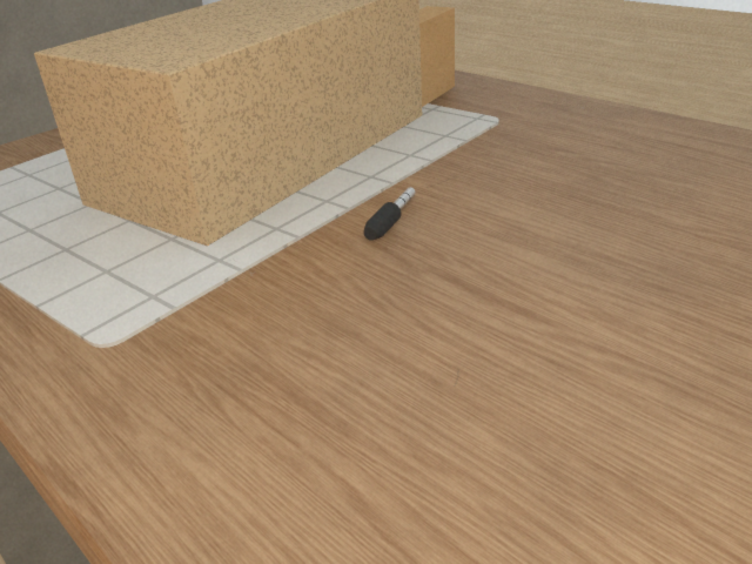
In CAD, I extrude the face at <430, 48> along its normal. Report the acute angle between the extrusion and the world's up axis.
Approx. 90 deg
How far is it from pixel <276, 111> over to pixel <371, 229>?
Approx. 0.10m
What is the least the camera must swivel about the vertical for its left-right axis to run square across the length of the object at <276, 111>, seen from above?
Approx. 36 deg
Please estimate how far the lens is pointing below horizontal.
Approx. 33 deg
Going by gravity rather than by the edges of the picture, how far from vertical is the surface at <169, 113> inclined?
Approx. 0 deg
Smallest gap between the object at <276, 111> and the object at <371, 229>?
Approx. 0.07m
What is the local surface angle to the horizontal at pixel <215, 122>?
Approx. 90 deg
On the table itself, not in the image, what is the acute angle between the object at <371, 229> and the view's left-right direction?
Approx. 64 deg
